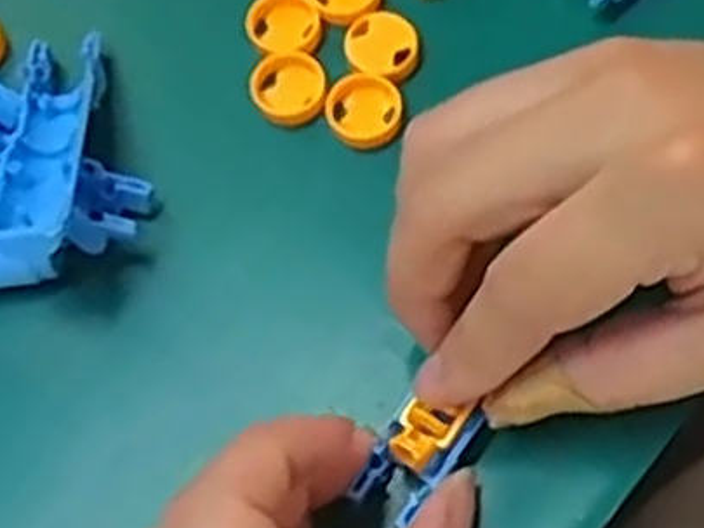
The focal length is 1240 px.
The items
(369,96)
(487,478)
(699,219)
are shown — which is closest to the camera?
(699,219)

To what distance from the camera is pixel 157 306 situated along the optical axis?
12.70 inches

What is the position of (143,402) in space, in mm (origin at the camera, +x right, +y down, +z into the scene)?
(-51, 34, 312)

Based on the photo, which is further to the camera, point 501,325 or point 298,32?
point 298,32

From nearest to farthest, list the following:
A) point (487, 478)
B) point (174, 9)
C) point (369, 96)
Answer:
point (487, 478) < point (369, 96) < point (174, 9)

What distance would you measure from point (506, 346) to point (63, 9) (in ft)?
0.57

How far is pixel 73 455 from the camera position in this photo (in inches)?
12.08

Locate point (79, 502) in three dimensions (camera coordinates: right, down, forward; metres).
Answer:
(-0.064, 0.056, 0.301)

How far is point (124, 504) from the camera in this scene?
300 mm

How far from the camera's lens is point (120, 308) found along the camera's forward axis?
0.32 m

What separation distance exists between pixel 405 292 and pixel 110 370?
88 millimetres

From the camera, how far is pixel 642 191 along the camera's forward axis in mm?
225

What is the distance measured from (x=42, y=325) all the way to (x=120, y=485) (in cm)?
4.7

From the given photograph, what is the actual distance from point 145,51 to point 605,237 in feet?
0.55

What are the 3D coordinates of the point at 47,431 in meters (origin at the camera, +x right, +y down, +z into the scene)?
(-0.073, 0.040, 0.310)

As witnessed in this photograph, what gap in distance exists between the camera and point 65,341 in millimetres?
318

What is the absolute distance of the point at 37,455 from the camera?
308 mm

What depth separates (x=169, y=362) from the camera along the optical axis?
316mm

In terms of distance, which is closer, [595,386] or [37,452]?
[595,386]

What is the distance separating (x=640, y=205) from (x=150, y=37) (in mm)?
176

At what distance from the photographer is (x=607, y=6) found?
1.086ft

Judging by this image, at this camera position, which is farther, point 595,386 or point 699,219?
point 595,386

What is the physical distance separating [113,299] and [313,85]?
0.08m
